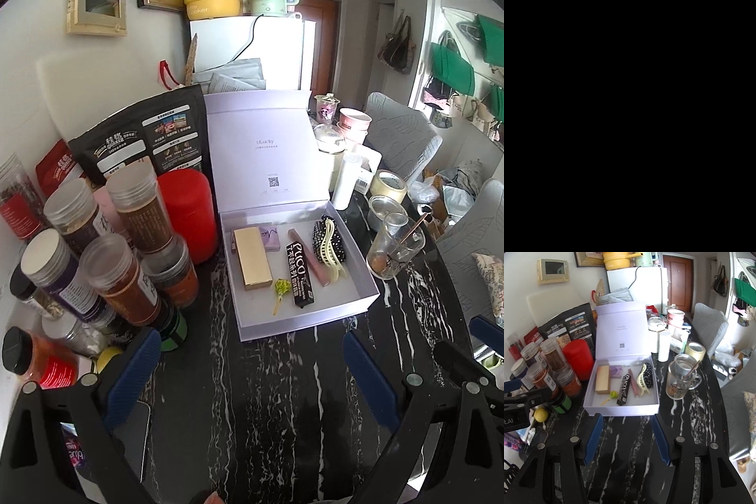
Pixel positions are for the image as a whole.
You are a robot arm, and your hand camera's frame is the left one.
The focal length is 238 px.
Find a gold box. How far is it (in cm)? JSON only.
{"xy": [253, 258], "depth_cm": 38.6}
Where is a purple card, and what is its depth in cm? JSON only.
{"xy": [270, 239], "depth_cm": 44.5}
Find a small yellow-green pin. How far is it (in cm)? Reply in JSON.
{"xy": [280, 289], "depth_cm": 37.9}
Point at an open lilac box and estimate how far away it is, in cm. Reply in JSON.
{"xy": [301, 322], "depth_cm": 33.9}
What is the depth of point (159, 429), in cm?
26.8
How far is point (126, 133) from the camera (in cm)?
30.4
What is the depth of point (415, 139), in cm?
55.4
